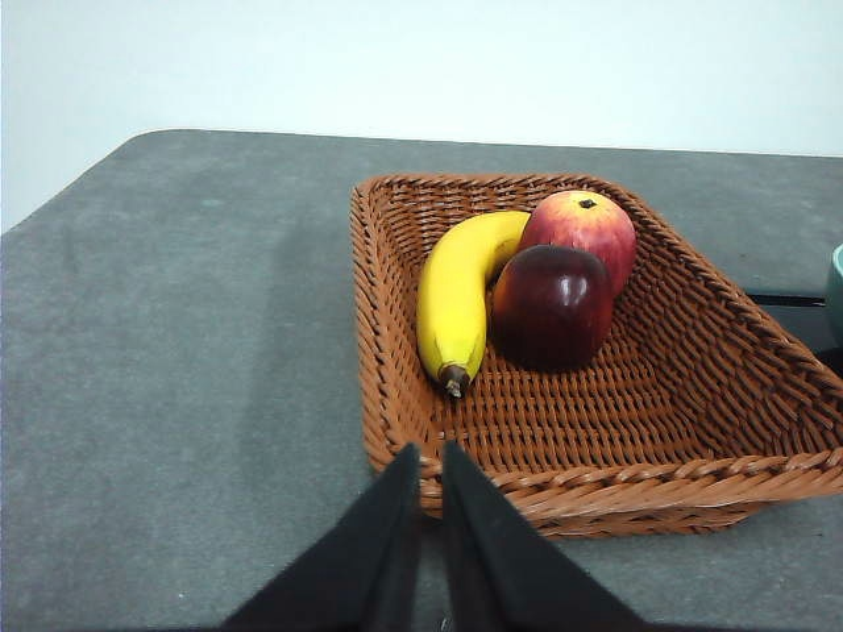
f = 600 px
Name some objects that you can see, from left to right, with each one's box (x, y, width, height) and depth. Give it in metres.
- brown wicker basket: [350, 174, 493, 362]; 0.293 m
- yellow banana: [416, 211, 114, 187]; 0.330 m
- red apple: [491, 245, 123, 126]; 0.296 m
- red apple: [519, 190, 117, 106]; 0.341 m

